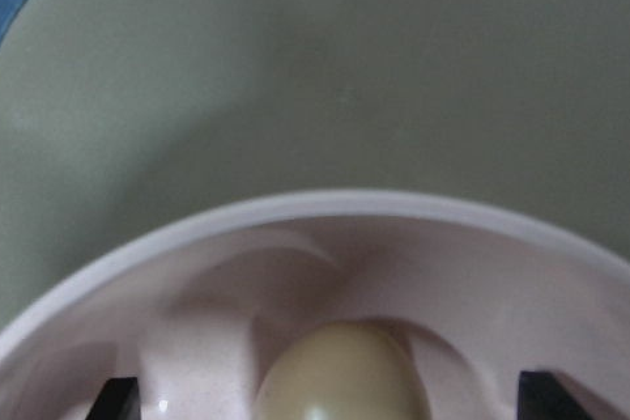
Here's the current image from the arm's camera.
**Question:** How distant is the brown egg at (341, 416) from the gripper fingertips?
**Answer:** 2.7 centimeters

